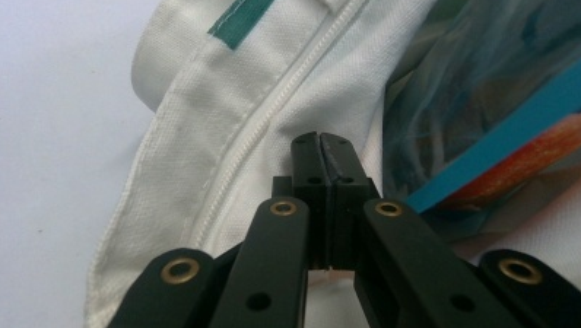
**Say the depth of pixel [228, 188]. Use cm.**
11.4 cm

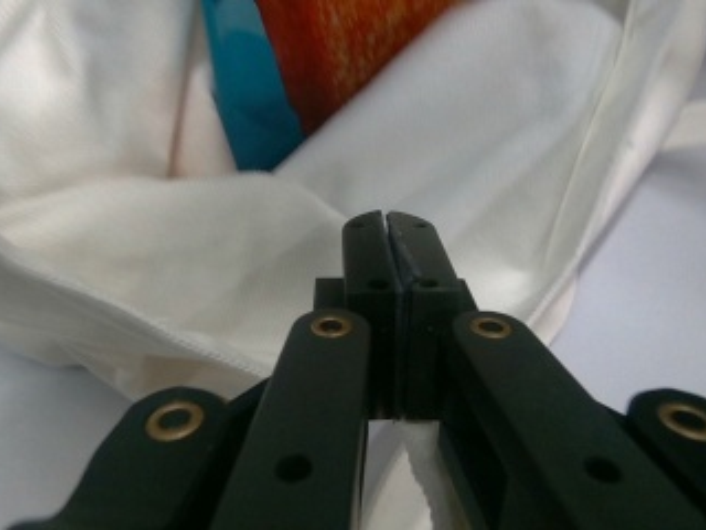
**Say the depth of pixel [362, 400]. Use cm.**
6.2 cm

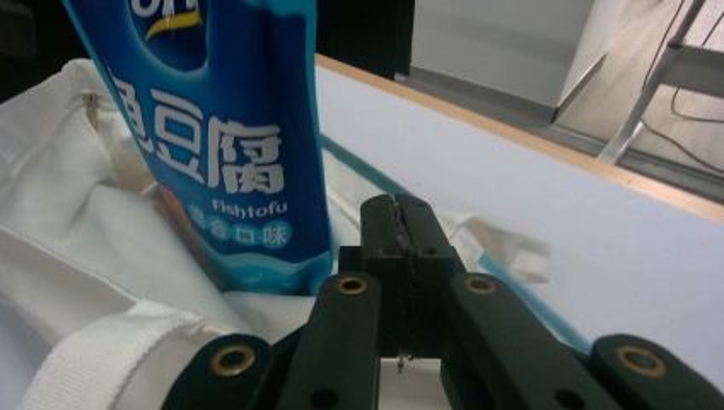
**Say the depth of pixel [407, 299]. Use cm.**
8.2 cm

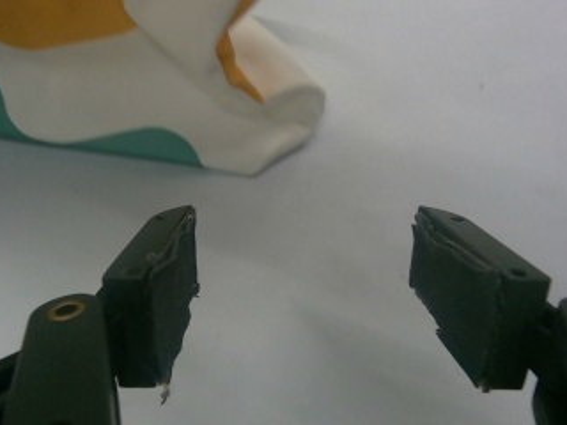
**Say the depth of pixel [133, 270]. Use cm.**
7.2 cm

